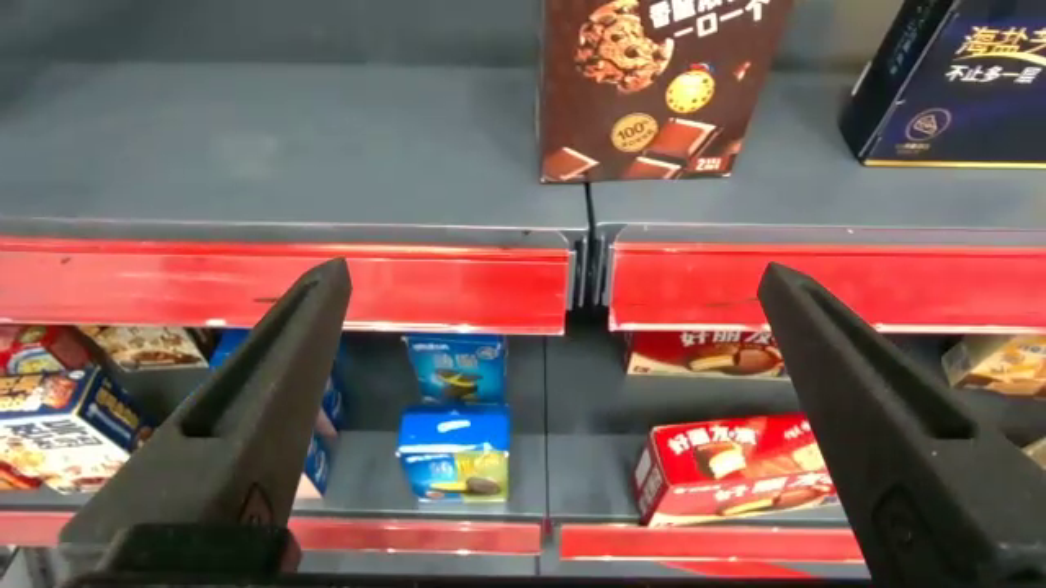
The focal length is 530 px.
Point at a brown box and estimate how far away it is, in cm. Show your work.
Pixel: (656, 66)
Edges: (541, 91), (757, 91)
Apparent size = 757 - 541 = 216 px
True size ≈ 9.5 cm
Distance = focal length * true size / apparent size = 530 * 9.5 / 216 = 23.3 cm
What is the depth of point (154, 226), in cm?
24.1
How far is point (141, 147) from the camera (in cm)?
27.6
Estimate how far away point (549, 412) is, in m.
0.649
